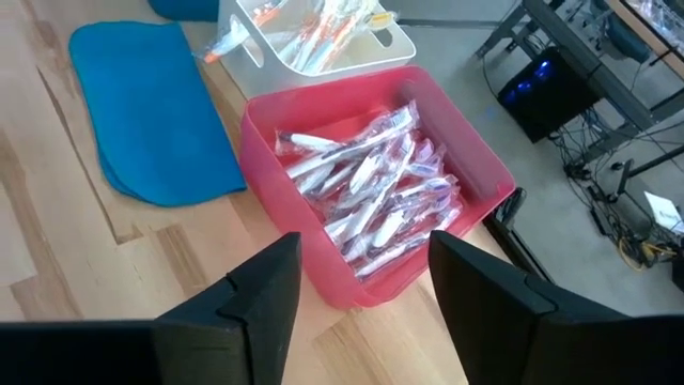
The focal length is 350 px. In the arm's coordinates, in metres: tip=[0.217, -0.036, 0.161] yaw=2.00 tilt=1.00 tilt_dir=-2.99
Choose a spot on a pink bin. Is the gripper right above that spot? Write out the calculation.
Pink bin: pixel (373, 193)
Going straight down, the gripper lands at: (255, 344)
Offset right in the image: about 0.088 m
Offset up in the image: about 0.135 m
Image right, in the arm's axes = (cos(yaw), sin(yaw)) = (cos(2.00), sin(2.00)) = (-0.416, 0.909)
Image up, in the arm's axes = (-sin(yaw), cos(yaw)) = (-0.909, -0.416)
Move = offset right * image right + offset up * image up = 0.088 * (-0.416, 0.909) + 0.135 * (-0.909, -0.416) = (-0.159, 0.024) m
Target = tip + move = (0.217, -0.036) + (-0.159, 0.024) = (0.058, -0.012) m
Distance to move = sqrt((-0.159)^2 + 0.024^2) = 0.161 m
Lined up (within 0.02 m)? 0.161 >= 0.02, so no
